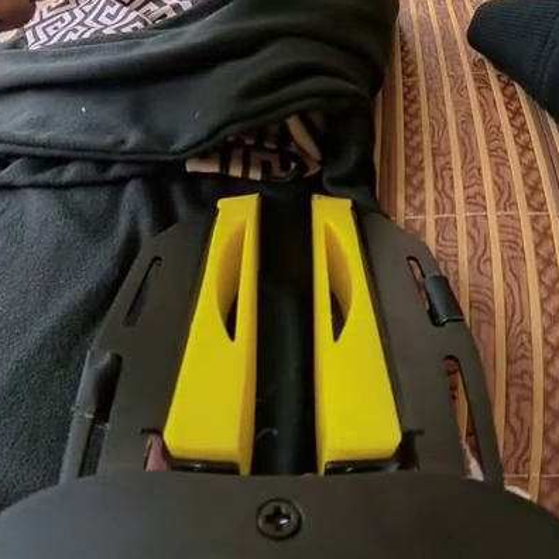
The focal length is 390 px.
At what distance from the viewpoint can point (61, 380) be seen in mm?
152

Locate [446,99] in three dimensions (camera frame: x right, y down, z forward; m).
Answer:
(0.107, -0.110, 0.214)

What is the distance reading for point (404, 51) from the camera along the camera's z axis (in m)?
0.241

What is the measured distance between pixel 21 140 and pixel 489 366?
0.957 feet

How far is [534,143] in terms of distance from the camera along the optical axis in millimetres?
184

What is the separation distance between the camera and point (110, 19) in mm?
307

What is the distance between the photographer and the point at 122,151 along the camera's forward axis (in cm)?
18.9

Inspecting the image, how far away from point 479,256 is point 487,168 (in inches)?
2.15

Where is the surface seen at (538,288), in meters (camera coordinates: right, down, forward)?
(0.116, 0.007, 0.154)

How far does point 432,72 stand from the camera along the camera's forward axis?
22.7 centimetres

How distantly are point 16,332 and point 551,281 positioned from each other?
0.824ft

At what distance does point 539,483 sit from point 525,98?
21.4 centimetres

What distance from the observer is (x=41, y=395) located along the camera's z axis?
0.496ft

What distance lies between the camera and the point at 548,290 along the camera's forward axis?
0.498 ft

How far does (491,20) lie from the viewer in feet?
0.613

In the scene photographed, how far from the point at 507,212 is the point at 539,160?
4.3 centimetres

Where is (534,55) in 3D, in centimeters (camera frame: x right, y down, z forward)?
(14.6, -12.0, 16.7)

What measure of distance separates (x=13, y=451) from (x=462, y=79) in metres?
0.326
